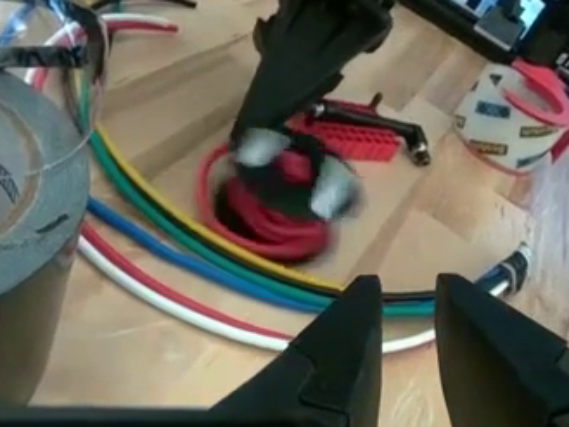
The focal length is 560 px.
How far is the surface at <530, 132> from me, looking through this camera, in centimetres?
The surface at <530, 132> sits about 41.5 centimetres away.
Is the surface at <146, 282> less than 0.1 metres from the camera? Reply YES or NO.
NO.
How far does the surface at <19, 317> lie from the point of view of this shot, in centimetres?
It's about 13.8 centimetres away.
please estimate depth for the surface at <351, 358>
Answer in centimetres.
6.9 centimetres.
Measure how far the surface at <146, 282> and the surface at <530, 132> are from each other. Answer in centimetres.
My estimate is 31.9 centimetres.
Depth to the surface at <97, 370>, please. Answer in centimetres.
Somewhere near 19.9 centimetres.
